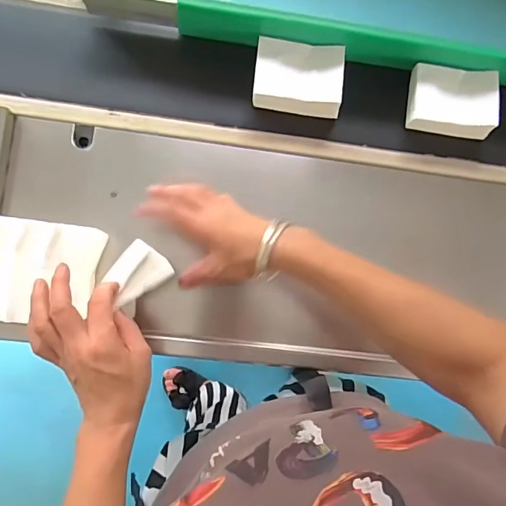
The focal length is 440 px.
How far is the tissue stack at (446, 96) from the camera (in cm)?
52.5
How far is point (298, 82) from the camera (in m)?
0.494
